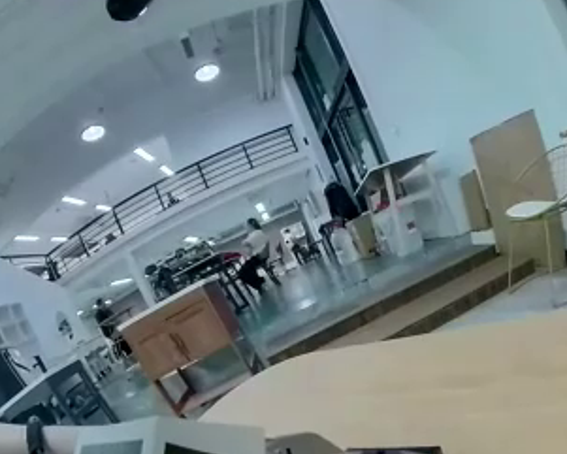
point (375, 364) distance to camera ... 0.45 m
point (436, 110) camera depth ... 2.22 m
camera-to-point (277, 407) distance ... 0.47 m
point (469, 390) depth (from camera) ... 0.25 m
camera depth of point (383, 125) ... 3.24 m
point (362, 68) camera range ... 3.27 m
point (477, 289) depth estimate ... 1.36 m
